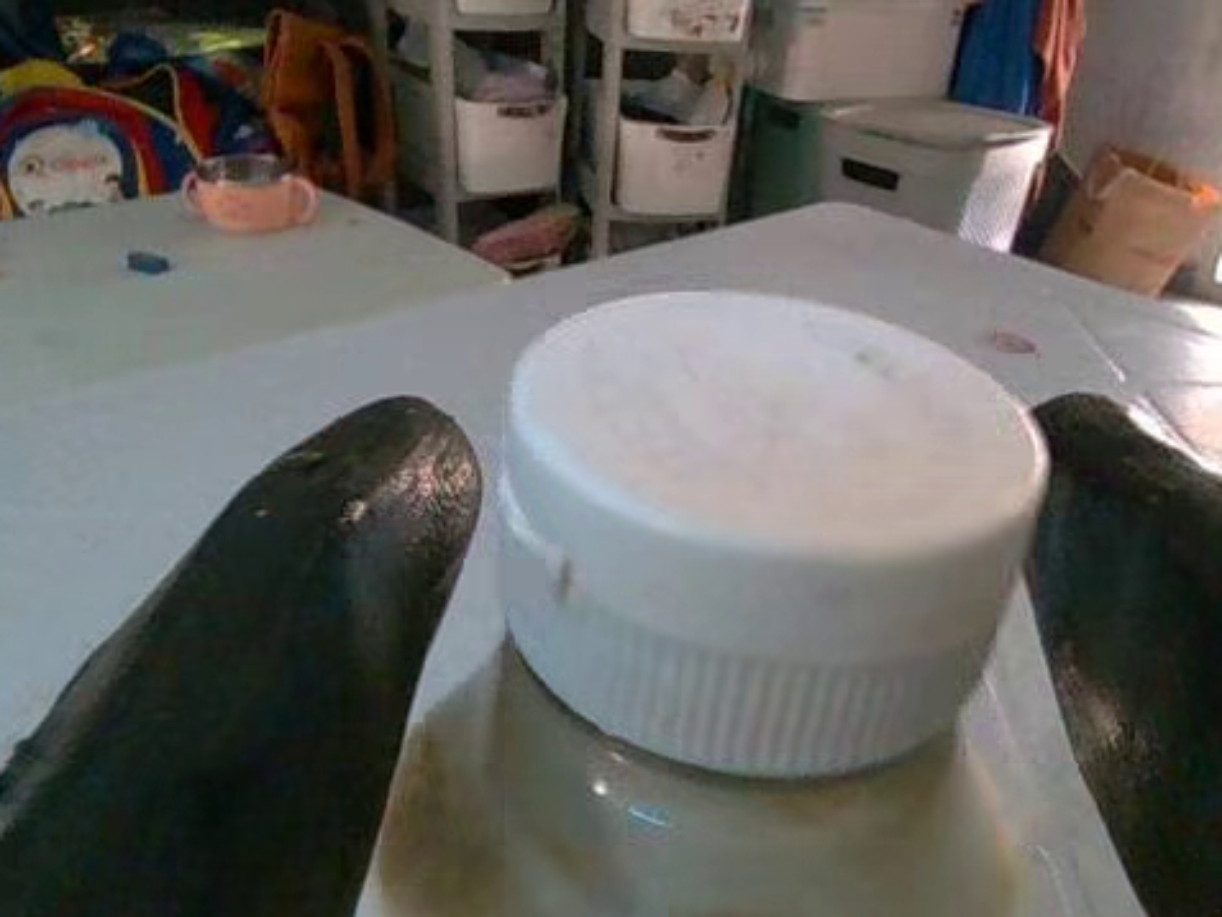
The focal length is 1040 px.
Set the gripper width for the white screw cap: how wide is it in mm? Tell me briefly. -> The real-world width of the white screw cap is close to 35 mm.
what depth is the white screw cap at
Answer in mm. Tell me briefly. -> The camera is separated from the white screw cap by 62 mm.
